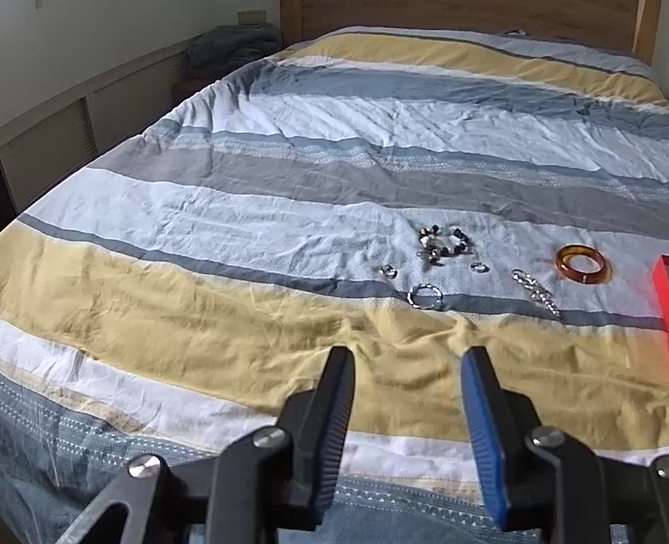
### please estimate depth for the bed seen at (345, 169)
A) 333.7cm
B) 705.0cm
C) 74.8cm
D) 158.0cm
C

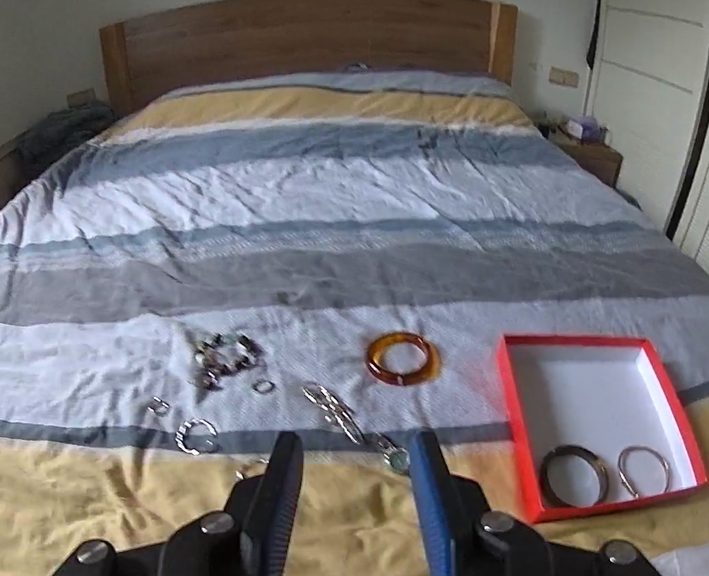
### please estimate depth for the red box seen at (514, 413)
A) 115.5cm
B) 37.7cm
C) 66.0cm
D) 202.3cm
B

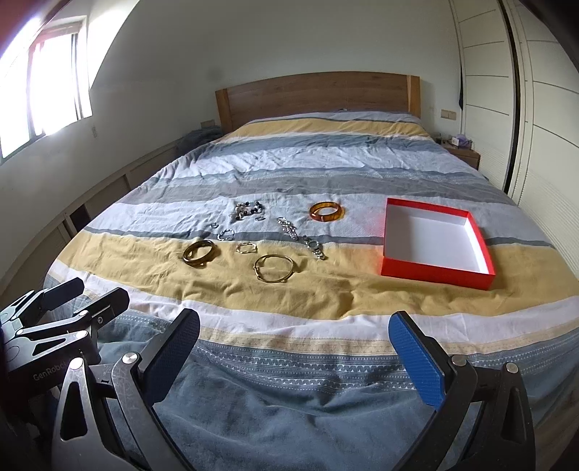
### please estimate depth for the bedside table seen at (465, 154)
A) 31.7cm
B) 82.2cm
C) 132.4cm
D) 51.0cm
C

